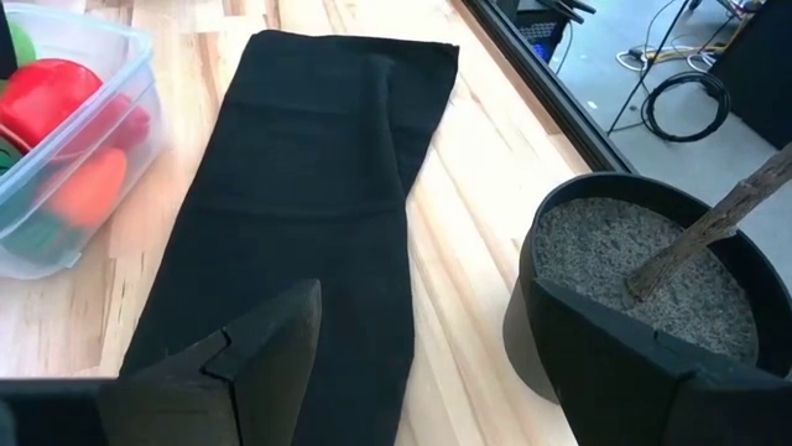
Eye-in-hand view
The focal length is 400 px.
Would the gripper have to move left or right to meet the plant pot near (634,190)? Right.
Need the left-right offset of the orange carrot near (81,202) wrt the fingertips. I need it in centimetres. Left 20.2 centimetres.
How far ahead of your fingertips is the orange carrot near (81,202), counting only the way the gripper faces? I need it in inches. 5.4 inches.
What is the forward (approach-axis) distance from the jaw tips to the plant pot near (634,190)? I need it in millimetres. 119 millimetres.
